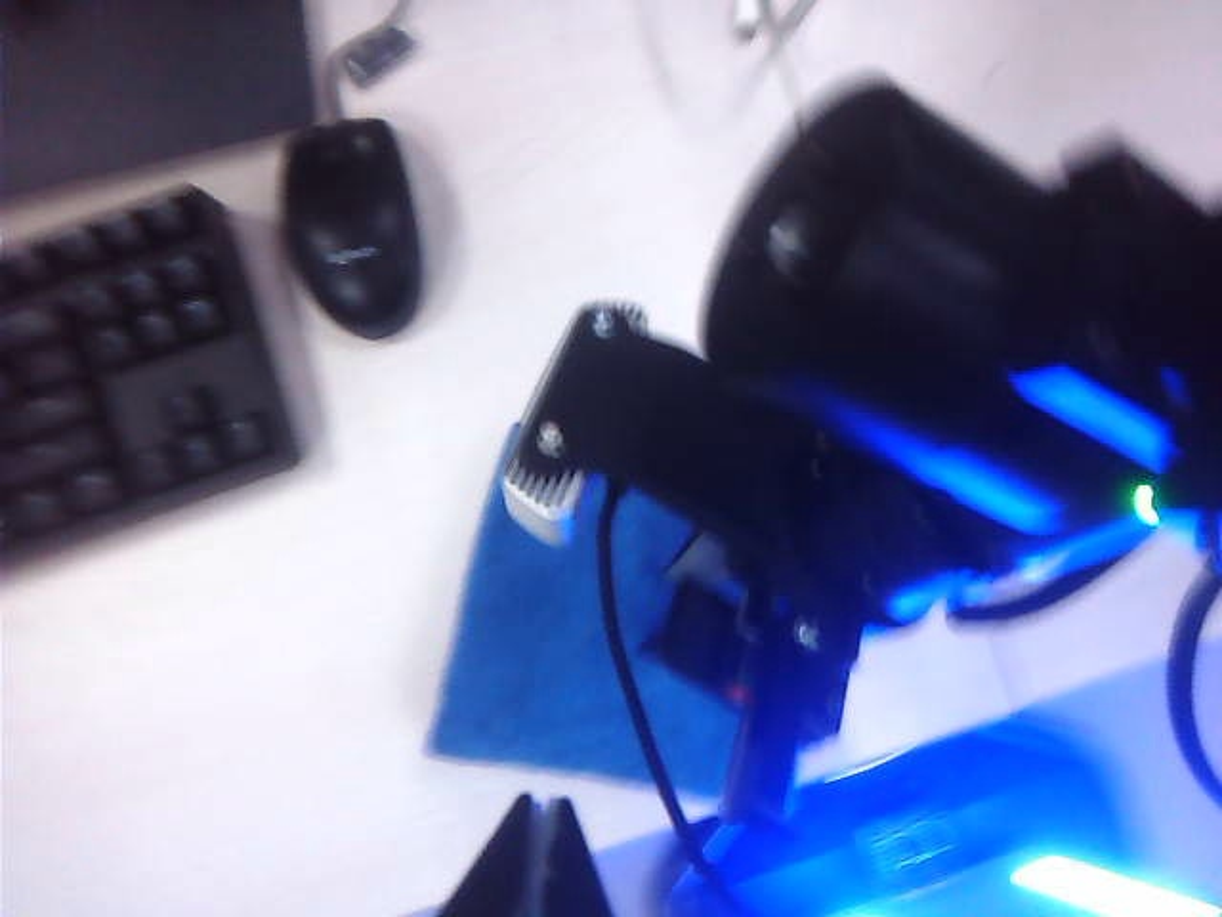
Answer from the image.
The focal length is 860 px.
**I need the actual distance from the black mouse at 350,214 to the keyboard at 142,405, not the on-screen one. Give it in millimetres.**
About 125 mm.

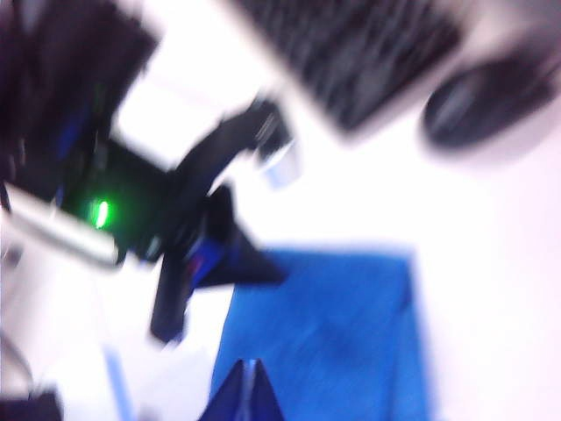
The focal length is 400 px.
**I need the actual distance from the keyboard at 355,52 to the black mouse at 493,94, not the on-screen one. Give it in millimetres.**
About 121 mm.

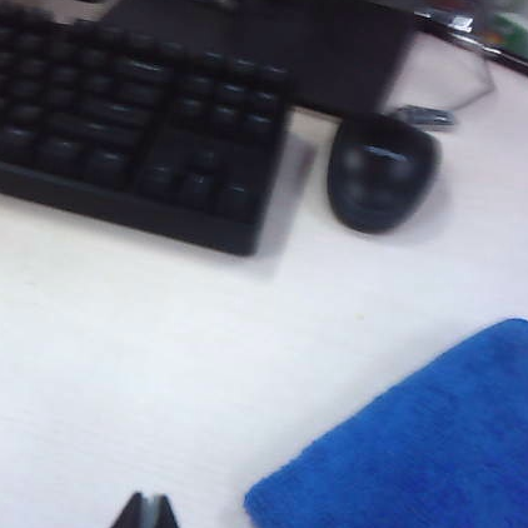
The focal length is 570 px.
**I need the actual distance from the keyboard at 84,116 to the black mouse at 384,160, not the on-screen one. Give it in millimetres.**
About 163 mm.

